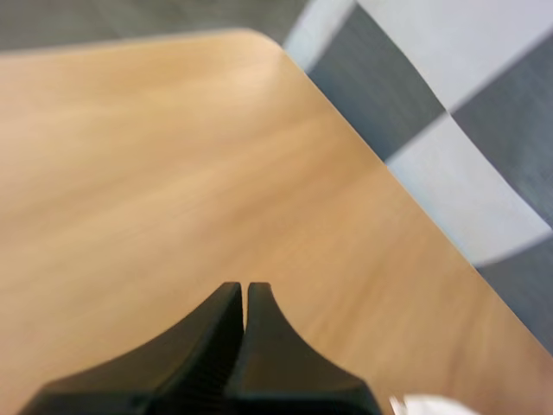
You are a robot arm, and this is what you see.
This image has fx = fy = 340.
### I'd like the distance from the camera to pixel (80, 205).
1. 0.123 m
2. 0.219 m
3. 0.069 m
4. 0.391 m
2

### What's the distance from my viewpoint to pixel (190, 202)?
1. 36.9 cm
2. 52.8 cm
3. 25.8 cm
3

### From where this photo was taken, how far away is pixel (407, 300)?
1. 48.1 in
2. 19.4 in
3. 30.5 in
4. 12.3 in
4

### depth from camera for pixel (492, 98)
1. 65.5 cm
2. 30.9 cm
2

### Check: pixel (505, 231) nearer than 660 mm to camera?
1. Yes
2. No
1

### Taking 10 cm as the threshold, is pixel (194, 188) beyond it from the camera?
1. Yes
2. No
1

